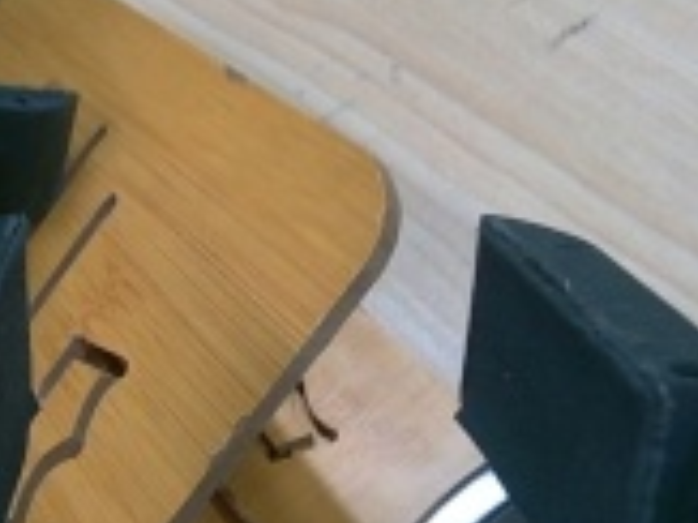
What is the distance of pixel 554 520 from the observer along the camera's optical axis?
0.291ft

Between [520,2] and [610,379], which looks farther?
[520,2]

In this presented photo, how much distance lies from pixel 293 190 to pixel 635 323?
0.063 meters

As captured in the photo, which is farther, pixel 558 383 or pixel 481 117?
pixel 481 117

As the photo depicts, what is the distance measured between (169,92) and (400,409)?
3.31 inches

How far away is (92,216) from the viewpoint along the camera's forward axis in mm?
158

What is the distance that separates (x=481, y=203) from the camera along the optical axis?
244mm

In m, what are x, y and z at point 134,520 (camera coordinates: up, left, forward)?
(-0.036, 0.030, 0.129)

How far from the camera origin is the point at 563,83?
266 mm

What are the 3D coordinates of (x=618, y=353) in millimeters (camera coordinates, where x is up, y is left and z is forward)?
(-7, -21, 79)

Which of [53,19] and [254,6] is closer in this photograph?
[53,19]

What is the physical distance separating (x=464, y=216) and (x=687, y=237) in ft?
0.163

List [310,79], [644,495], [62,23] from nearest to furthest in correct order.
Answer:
[644,495], [62,23], [310,79]

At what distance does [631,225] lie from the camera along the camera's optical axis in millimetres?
235

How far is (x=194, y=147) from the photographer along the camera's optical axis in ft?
0.496

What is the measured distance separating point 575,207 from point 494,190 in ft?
0.065

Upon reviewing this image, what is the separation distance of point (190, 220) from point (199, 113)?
0.020 m

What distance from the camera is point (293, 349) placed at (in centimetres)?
12.6

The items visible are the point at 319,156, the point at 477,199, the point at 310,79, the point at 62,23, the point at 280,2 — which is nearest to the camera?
the point at 319,156

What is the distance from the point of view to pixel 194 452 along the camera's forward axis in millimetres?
128

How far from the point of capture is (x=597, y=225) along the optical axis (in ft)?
0.775

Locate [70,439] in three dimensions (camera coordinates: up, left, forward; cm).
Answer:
(-2.8, 4.3, 14.1)

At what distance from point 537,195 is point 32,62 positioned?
128 mm
